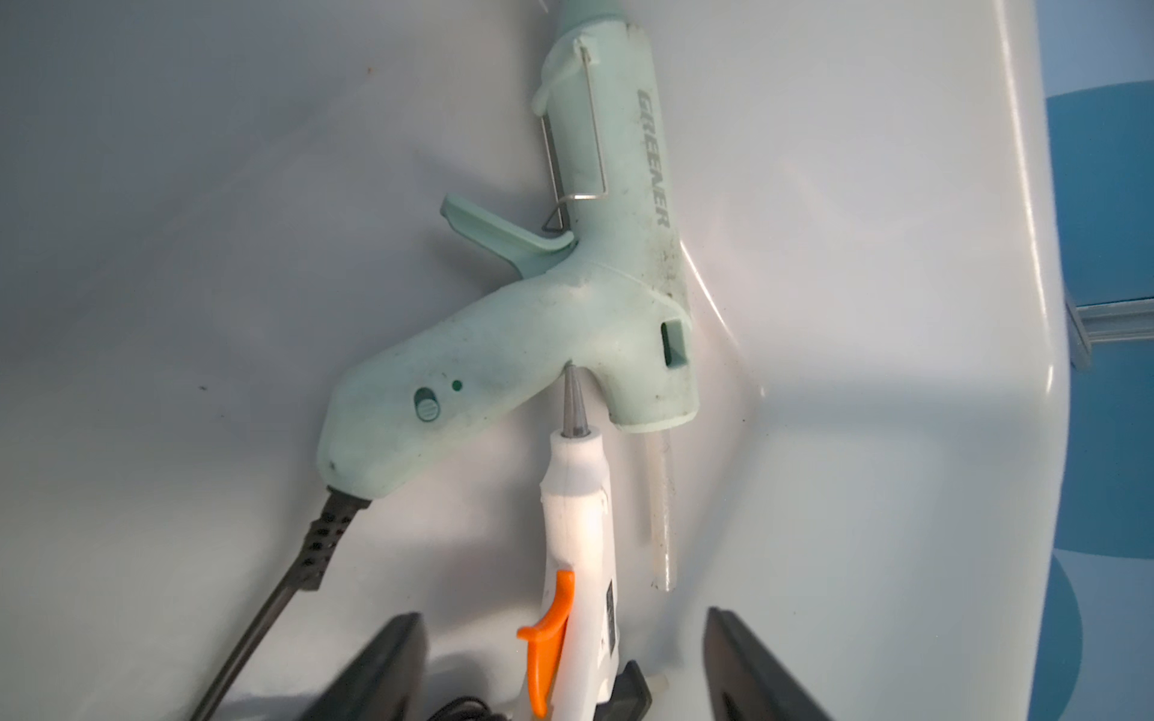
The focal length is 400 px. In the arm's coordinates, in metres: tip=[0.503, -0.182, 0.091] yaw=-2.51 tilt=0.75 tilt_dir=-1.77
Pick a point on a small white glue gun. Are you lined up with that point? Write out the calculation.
Small white glue gun: pixel (580, 562)
Going straight down, the gripper lands at: (466, 533)
Offset right in the image ≈ 0.023 m
Offset up in the image ≈ -0.002 m
Image right, in the arm's axes = (cos(yaw), sin(yaw)) = (cos(-2.51), sin(-2.51)) = (-0.807, -0.590)
Image up, in the arm's axes = (-sin(yaw), cos(yaw)) = (0.590, -0.807)
Move = offset right × image right + offset up × image up = 0.023 × (-0.807, -0.590) + (-0.002) × (0.590, -0.807) = (-0.020, -0.012) m
Goal = tip + move = (0.503, -0.182) + (-0.020, -0.012) = (0.483, -0.194) m
Length of the move = √((-0.020)² + (-0.012)²) = 0.023 m
Lined up (within 0.02 m)? 0.023 ≥ 0.02, so no
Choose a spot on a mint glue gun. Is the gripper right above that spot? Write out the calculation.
Mint glue gun: pixel (562, 325)
Going straight down, the gripper lands at: (466, 533)
Offset right in the image ≈ 0.019 m
Offset up in the image ≈ 0.069 m
Image right, in the arm's axes = (cos(yaw), sin(yaw)) = (cos(-2.51), sin(-2.51)) = (-0.807, -0.590)
Image up, in the arm's axes = (-sin(yaw), cos(yaw)) = (0.590, -0.807)
Move = offset right × image right + offset up × image up = 0.019 × (-0.807, -0.590) + 0.069 × (0.590, -0.807) = (0.025, -0.067) m
Goal = tip + move = (0.503, -0.182) + (0.025, -0.067) = (0.528, -0.249) m
Length of the move = √(0.025² + (-0.067)²) = 0.072 m
Lined up (within 0.02 m)? 0.072 ≥ 0.02, so no
